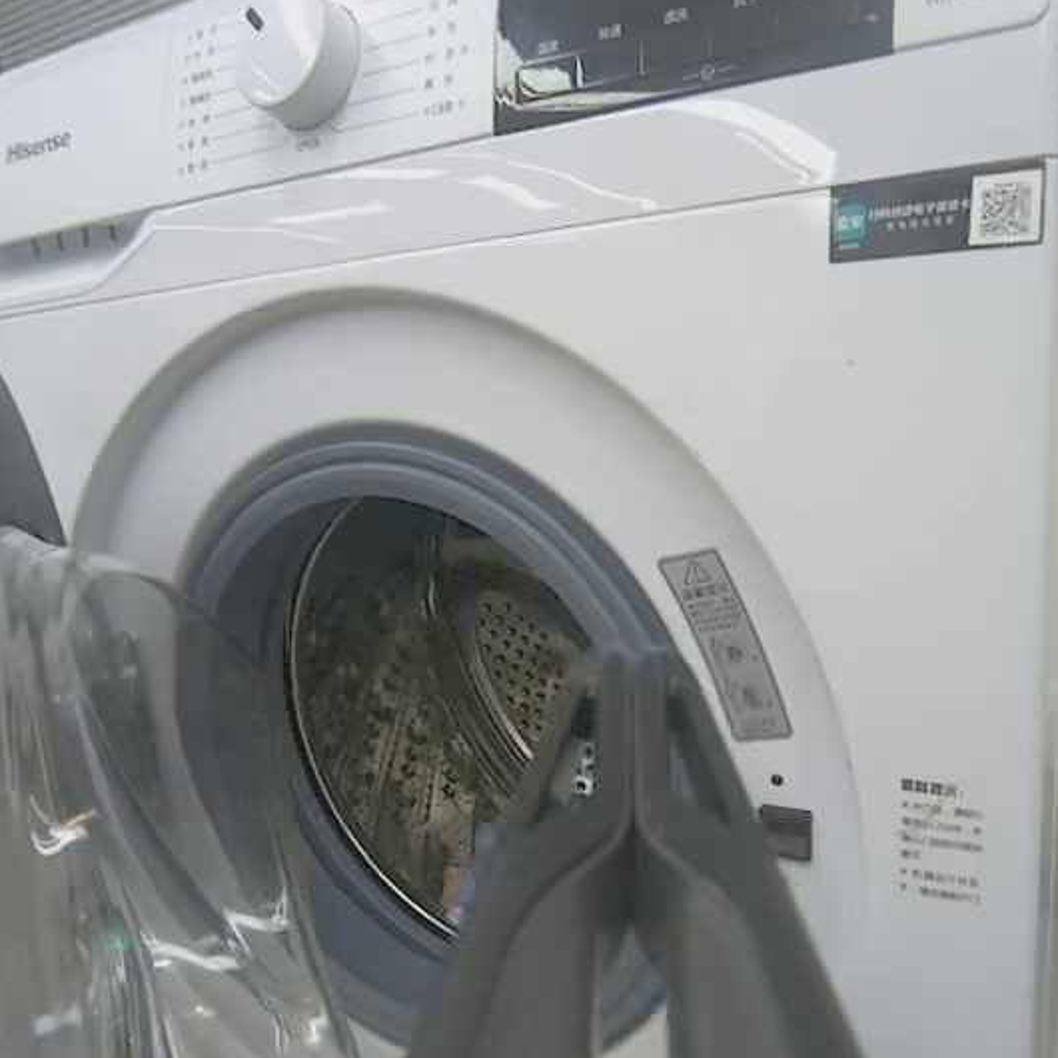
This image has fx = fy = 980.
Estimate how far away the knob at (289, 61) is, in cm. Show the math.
Actual span ≈ 5.3 cm
Endpoints: (259, 105), (330, 1)
Apparent span = sqrt((330 - 259)^2 + (105 - 1)^2) = 126 px
Depth = focal length * actual span / apparent span = 980 * 5.3 / 126 = 41.2 cm
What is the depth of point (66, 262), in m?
0.504
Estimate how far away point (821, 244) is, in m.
0.330
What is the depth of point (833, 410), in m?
0.335
